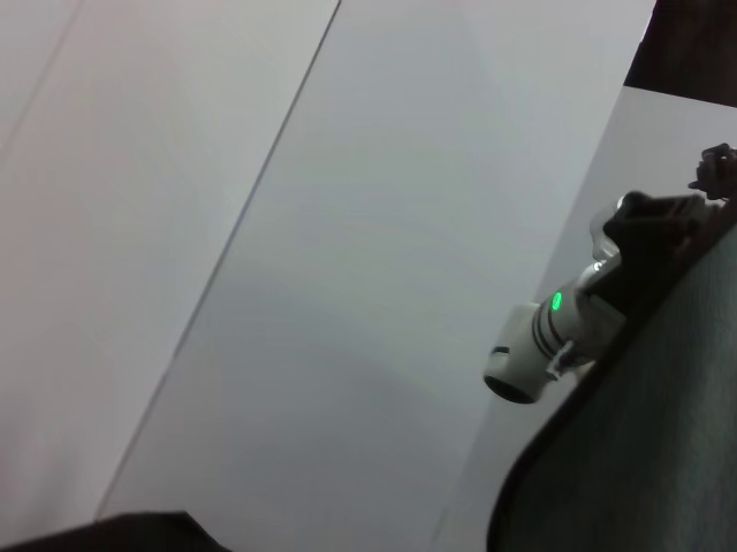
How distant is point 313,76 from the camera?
3.034 feet

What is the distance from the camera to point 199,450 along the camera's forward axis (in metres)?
0.844

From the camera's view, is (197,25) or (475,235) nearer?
(197,25)

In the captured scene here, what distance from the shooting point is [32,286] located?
0.620m

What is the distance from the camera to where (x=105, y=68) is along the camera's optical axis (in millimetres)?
607

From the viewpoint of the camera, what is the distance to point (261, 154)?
2.901 ft

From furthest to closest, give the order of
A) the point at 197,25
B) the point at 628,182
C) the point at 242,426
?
1. the point at 628,182
2. the point at 242,426
3. the point at 197,25

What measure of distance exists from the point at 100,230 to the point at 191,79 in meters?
0.181

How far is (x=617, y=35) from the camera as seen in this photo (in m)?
0.906

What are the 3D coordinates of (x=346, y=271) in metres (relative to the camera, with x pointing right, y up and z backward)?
(-0.019, 0.009, -0.872)

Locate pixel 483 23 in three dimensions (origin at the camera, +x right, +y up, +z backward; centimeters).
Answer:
(16.1, 33.7, -92.9)

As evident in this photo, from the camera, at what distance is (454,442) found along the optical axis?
824 millimetres

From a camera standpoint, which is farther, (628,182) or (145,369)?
(628,182)

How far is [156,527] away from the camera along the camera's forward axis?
808mm

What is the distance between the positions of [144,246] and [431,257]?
340 millimetres

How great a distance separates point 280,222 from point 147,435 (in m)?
0.305

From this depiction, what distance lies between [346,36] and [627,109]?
0.798m

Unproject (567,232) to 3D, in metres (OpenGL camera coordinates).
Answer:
(0.419, 0.095, -1.431)

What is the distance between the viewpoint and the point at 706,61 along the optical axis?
149.62 inches

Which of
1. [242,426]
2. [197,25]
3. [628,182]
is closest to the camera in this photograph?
[197,25]

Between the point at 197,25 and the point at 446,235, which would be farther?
the point at 446,235

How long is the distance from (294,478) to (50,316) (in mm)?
339

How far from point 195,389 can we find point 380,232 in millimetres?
298
